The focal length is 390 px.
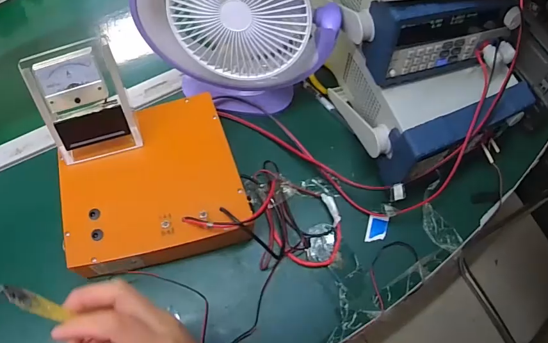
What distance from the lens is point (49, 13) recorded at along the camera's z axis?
747mm

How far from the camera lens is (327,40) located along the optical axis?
0.418 m

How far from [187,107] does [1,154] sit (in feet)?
0.959

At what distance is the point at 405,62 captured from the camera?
16.00 inches

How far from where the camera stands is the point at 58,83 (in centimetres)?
33.6

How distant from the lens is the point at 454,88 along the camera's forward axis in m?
0.433

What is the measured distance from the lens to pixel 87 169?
1.355 feet

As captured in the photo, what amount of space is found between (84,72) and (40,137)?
0.225 m

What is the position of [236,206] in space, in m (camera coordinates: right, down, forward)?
(-0.038, 0.036, 0.410)

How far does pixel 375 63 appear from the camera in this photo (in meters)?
0.417

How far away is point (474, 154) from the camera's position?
567 millimetres

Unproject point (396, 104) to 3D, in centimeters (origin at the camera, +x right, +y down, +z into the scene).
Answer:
(14.1, -6.7, 42.7)

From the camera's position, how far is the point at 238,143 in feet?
1.668

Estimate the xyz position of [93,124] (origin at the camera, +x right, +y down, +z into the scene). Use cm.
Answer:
(-19.3, -4.8, 38.6)
